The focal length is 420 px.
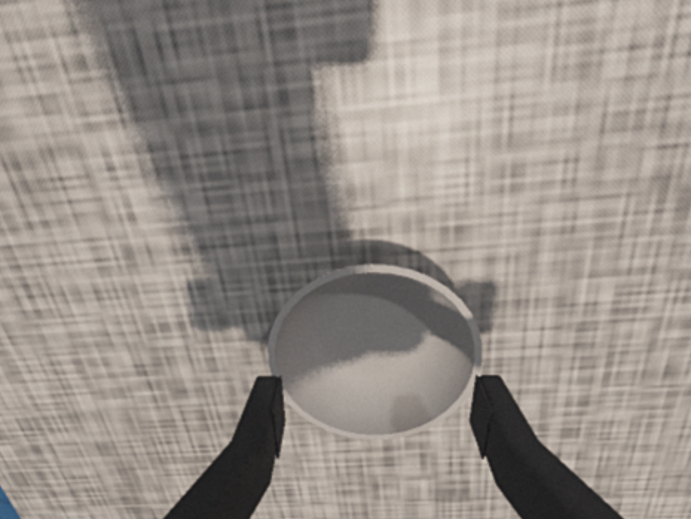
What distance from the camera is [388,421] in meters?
0.200

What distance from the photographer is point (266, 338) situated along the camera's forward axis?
205mm

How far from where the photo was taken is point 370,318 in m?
0.194

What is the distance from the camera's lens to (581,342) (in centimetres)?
20.0

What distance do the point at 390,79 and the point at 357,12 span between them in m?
0.025

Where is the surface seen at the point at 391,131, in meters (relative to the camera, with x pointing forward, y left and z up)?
(0.163, -0.018, 0.049)

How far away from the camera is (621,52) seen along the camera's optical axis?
0.149 m

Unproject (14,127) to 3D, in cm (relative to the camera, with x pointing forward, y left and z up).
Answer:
(16.7, 13.3, 5.3)

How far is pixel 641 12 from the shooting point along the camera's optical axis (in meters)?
0.144

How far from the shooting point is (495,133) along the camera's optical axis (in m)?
0.162

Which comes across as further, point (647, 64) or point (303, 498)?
point (303, 498)

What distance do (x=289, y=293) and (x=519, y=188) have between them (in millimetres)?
109

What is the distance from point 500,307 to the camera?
19.3 centimetres

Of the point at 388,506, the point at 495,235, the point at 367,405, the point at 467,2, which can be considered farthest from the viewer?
the point at 388,506

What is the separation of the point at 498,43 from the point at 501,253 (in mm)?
82

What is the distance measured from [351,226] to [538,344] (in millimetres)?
107
